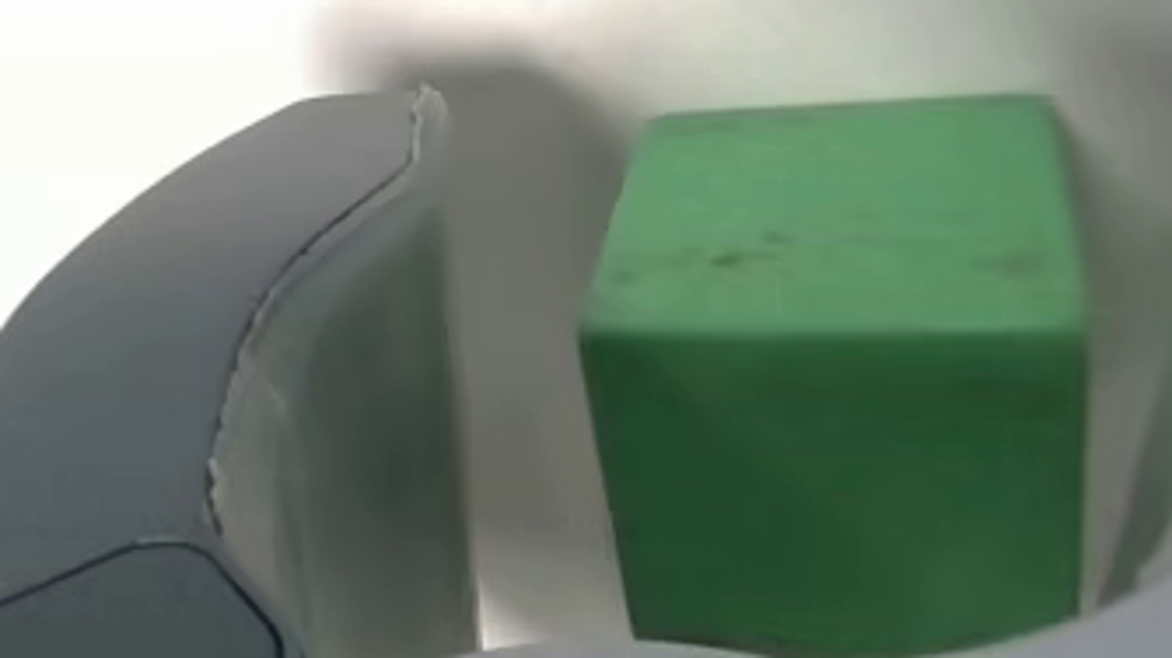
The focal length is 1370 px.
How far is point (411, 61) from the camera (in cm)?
15.2
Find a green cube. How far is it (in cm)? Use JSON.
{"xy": [827, 341], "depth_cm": 11.3}
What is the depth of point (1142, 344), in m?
0.146
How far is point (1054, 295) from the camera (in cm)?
11.0
